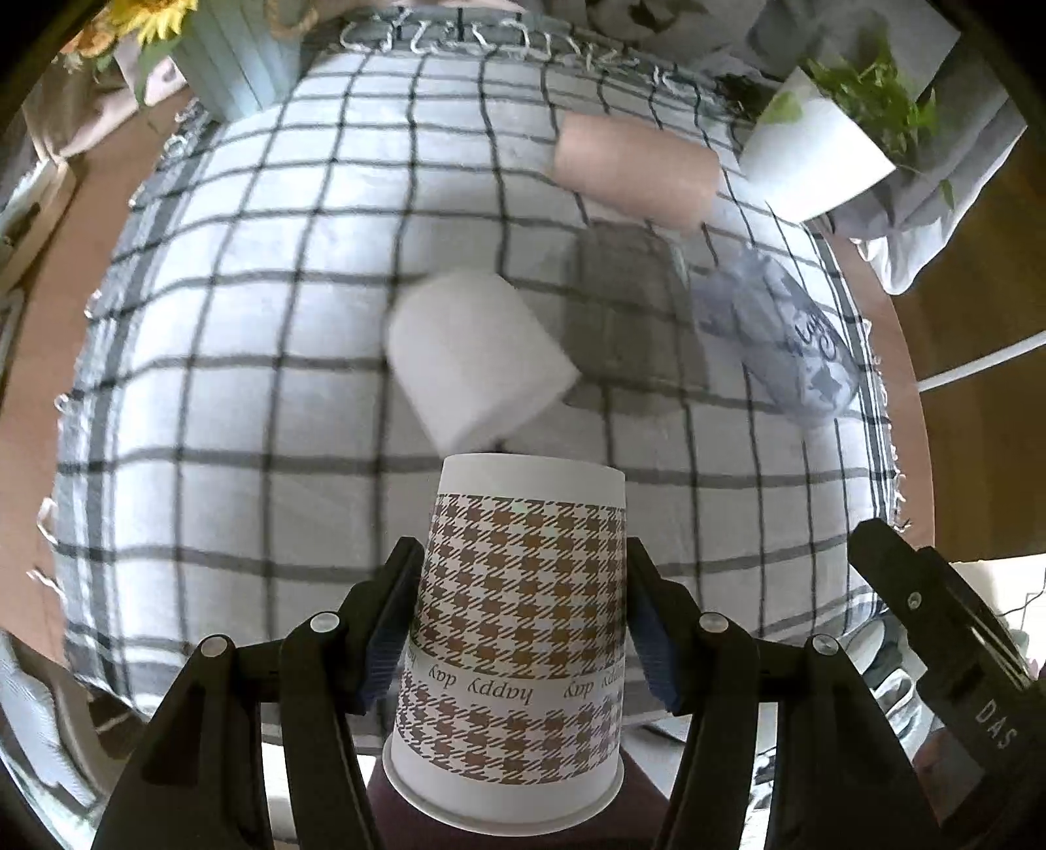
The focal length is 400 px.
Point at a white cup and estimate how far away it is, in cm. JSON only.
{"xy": [477, 367], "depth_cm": 14.2}
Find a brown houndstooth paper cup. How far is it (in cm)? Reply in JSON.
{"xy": [506, 736], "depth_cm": 7.0}
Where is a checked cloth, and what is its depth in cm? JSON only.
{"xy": [245, 456], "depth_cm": 17.3}
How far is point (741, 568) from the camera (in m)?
0.222
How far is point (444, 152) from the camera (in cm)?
23.4
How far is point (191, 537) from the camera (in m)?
0.157
